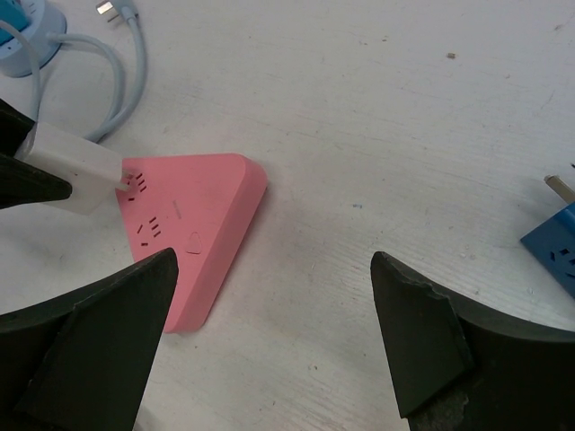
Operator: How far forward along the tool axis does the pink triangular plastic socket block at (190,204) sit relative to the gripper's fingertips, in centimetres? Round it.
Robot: 8
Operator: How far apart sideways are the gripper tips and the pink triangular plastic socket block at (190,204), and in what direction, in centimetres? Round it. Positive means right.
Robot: -6
